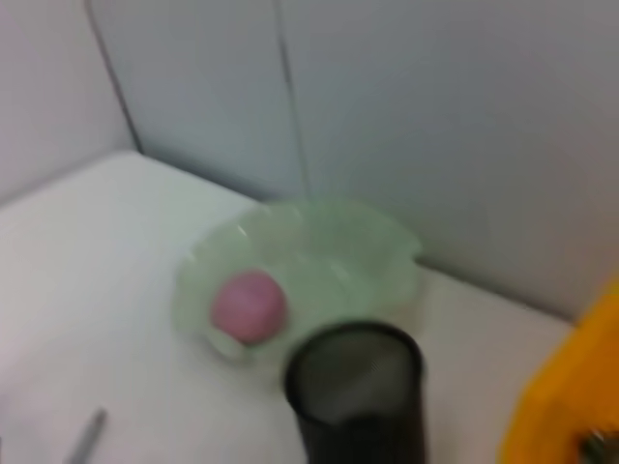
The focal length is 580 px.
[request] How far is pixel [263, 74] from me, looking through this camera?
[A] 23.4 centimetres
[B] 59.3 centimetres
[C] 37.3 centimetres
[D] 94.3 centimetres
[reply] [B]
[request] please estimate depth for pixel [592, 178]
[A] 20.2 centimetres
[B] 84.9 centimetres
[C] 41.4 centimetres
[reply] [C]
[request] Need depth of pixel [170, 77] from the camera.
[A] 145.8 centimetres
[B] 72.9 centimetres
[reply] [B]
[request] How much depth separates pixel [560, 233] from pixel [84, 89]?
[A] 20.8 centimetres
[B] 39.1 centimetres
[C] 137.7 centimetres
[D] 73.3 centimetres
[reply] [B]
[request] Find the distance between pixel [93, 431] and the camera.
[A] 24.2 centimetres
[B] 45.5 centimetres
[reply] [B]
[request] Estimate depth: pixel [499, 101].
[A] 81.3 centimetres
[B] 42.5 centimetres
[reply] [B]
[request] In the actual world, pixel [499, 101] is how far from pixel [93, 431]?
[A] 18.0 centimetres
[B] 39.3 centimetres
[C] 8.2 centimetres
[D] 3.8 centimetres
[reply] [B]
